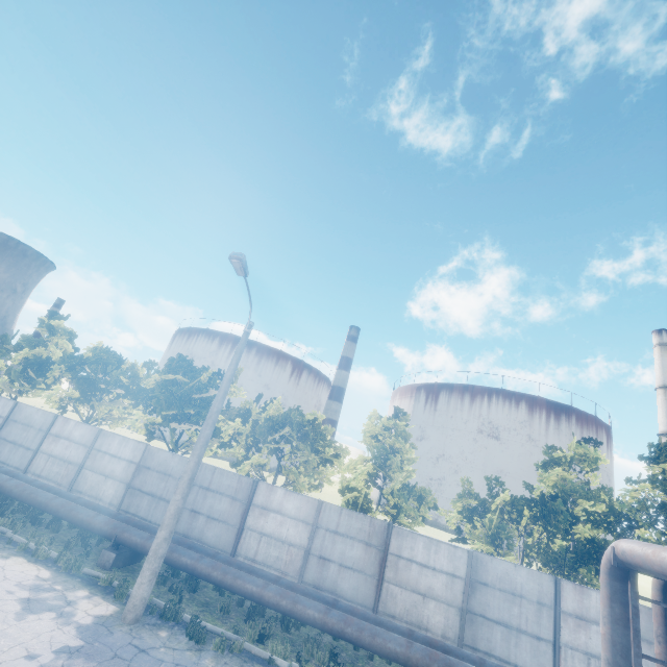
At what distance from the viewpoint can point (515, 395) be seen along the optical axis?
237ft

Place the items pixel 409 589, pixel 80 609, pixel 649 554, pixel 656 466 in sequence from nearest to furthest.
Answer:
pixel 649 554, pixel 80 609, pixel 409 589, pixel 656 466

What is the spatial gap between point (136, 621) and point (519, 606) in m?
12.0

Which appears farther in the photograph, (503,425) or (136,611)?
(503,425)

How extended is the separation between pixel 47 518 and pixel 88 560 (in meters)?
4.36

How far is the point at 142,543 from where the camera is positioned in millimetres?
11258

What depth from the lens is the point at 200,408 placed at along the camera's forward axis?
17.0m

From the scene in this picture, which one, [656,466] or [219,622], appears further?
[656,466]

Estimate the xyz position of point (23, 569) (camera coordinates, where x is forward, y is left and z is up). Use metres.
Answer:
(9.72, 9.04, -6.88)

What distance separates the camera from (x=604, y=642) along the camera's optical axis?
734cm

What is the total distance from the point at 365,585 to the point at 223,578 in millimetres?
5230

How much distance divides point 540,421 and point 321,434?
67.8 metres

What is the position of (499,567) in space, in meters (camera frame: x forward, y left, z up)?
(11.91, -5.94, -8.36)

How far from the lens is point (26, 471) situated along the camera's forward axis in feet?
53.4

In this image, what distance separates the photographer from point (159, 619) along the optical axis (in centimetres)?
927

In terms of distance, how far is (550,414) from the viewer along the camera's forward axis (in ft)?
230

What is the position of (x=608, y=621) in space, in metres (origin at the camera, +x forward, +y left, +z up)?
(7.41, -6.10, -6.40)

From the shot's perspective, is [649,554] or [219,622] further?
[219,622]

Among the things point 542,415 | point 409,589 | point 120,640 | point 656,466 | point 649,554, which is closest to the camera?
point 649,554

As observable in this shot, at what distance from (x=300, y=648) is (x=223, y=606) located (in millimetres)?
2706

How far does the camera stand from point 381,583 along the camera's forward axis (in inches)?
481

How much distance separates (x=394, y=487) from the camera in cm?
1628

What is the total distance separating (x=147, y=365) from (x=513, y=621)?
86.8 feet
